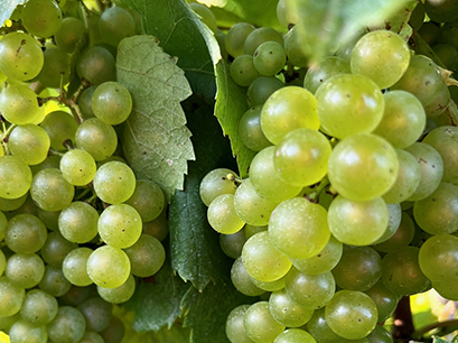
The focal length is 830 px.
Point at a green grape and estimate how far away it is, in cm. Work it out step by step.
Location: (363, 167)
Endpoints: (329, 178), (395, 156)
Span in pixels = √((395 − 329)² + (178 − 156)²) = 70 px
Actual span ≈ 1.3 cm
Distance from the camera = focal length × actual span / span in pixels = 830 × 1.3 / 70 = 15.4 cm
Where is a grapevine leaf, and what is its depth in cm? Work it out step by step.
Location: (155, 112)
Endpoints: (141, 35), (169, 194)
Span in pixels = √((169 − 141)² + (194 − 35)²) = 161 px
Actual span ≈ 4.2 cm
Distance from the camera = focal length × actual span / span in pixels = 830 × 4.2 / 161 = 21.7 cm
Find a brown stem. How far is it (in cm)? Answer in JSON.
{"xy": [403, 324], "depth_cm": 23.6}
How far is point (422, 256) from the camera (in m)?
0.186
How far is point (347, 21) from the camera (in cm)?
12.7
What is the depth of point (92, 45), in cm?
22.8
